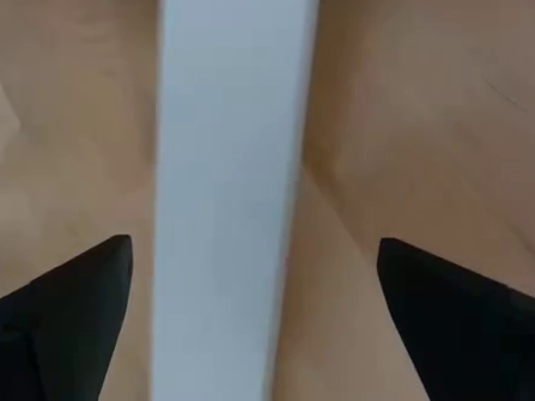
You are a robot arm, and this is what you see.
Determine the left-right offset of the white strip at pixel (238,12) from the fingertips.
left 0.3 centimetres
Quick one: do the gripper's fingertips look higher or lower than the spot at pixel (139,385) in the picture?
higher
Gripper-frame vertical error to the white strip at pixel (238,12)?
up 6.4 centimetres
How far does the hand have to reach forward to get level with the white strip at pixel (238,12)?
3.8 centimetres
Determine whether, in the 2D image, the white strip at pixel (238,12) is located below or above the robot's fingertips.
above
